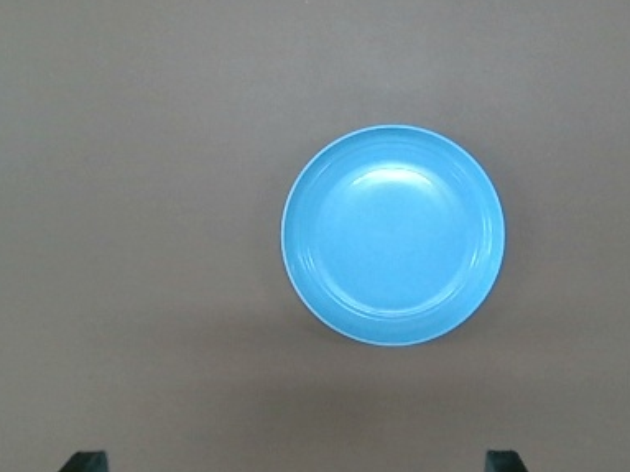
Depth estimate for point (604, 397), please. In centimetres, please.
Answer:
Maybe 58.5 cm.
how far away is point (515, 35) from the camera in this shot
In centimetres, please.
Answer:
Maybe 56.3 cm.
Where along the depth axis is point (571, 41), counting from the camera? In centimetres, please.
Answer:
It's about 55.9 cm away.
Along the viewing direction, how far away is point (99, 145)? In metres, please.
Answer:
Looks like 0.604 m.
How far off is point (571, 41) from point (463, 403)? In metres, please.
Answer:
0.347 m
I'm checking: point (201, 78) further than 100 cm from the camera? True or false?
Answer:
False
